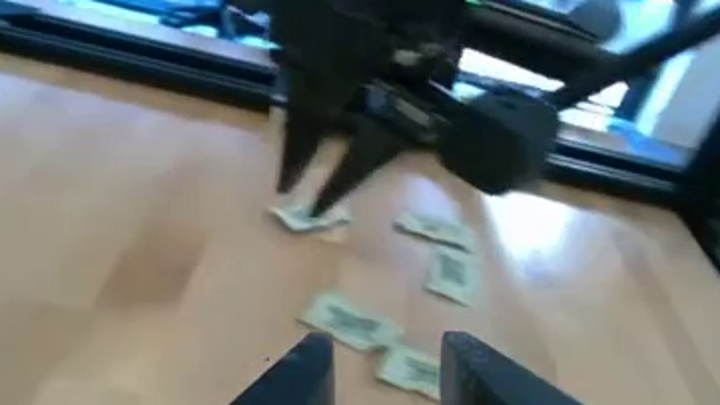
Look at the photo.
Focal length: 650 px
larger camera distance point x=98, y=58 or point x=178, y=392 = Point x=98, y=58.
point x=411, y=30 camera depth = 280 mm.
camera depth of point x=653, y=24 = 1109 mm.
